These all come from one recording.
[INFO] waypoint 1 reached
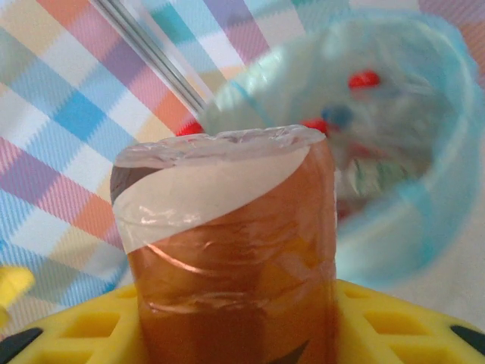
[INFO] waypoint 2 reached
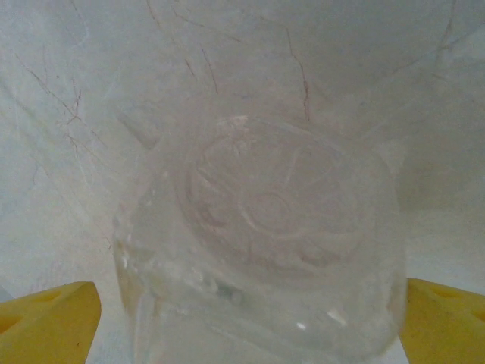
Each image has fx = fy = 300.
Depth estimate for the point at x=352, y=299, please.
0.110 metres.

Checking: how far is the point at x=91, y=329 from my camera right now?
0.089 metres.

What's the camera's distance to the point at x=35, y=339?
0.066 metres.

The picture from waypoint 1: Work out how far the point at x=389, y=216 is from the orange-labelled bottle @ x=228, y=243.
0.134 metres.

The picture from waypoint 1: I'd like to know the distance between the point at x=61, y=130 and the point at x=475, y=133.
0.730 metres.

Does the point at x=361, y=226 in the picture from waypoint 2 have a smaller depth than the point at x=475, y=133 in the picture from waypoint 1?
Yes.

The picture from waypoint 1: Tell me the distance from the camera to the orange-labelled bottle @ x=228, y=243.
0.058 metres.

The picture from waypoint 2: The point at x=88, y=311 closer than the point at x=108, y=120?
Yes.

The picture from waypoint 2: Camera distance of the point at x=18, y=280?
0.272 metres.

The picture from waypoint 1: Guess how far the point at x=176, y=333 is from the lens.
0.062 metres.

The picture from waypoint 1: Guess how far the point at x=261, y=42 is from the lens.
0.583 metres.

